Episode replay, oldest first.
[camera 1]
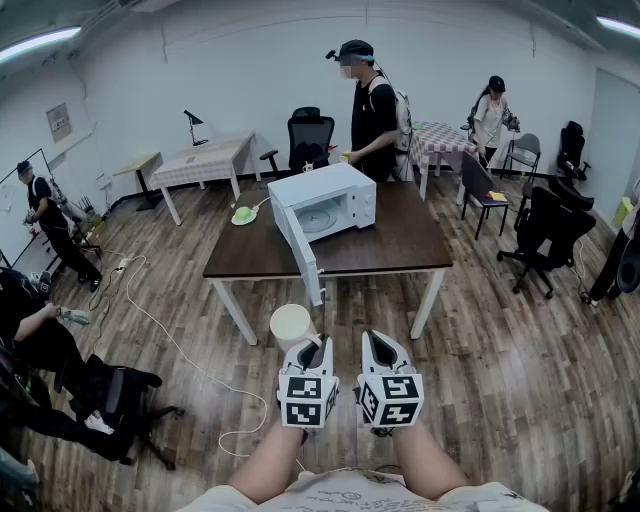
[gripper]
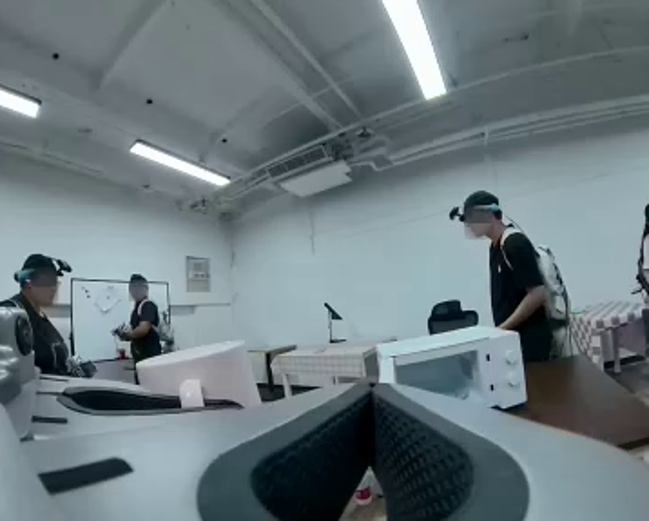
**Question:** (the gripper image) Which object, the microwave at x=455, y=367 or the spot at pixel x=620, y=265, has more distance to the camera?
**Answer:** The spot at pixel x=620, y=265

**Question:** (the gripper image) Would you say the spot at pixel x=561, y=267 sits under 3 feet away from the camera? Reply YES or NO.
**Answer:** NO

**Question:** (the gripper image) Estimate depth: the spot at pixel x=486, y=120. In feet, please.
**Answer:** 8.4 feet

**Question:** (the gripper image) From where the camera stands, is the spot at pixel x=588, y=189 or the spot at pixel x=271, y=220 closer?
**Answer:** The spot at pixel x=588, y=189

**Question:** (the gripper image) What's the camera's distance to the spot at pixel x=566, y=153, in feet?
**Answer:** 7.3 feet

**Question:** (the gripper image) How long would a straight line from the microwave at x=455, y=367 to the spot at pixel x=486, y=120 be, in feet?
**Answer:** 9.6 feet

